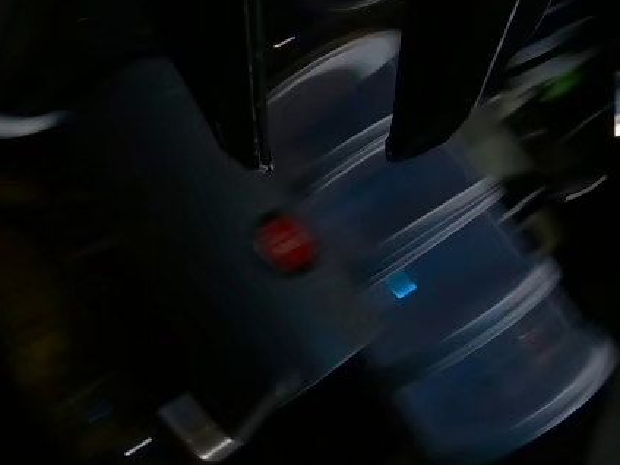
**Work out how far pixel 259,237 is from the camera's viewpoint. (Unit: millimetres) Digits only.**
382

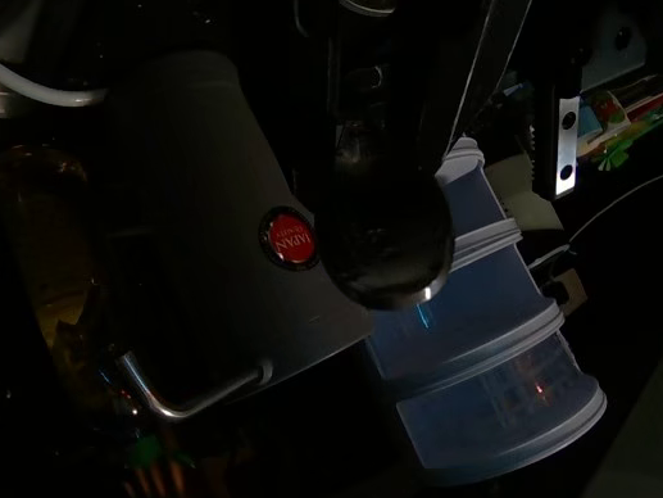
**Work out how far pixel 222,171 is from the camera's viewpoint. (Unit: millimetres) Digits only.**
354

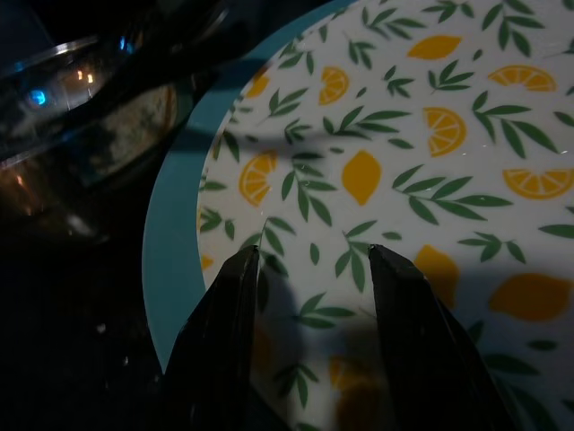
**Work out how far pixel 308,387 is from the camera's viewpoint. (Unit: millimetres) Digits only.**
96

